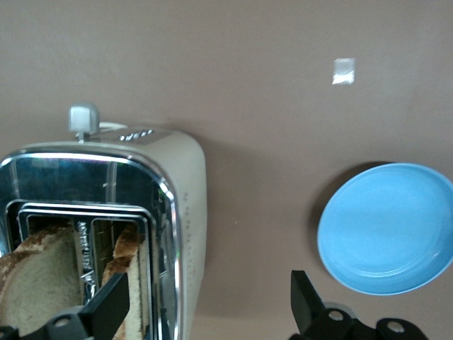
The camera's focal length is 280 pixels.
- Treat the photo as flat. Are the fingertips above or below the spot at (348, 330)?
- above
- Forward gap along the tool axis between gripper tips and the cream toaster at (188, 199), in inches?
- 3.5 inches
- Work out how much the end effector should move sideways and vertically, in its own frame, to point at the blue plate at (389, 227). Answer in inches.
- 9.5 inches to the right, 1.4 inches down
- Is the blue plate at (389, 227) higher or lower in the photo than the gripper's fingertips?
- higher
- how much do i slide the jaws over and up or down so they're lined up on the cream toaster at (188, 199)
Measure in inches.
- 1.0 inches to the left, 1.2 inches up
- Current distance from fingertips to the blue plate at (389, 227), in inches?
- 13.1 inches
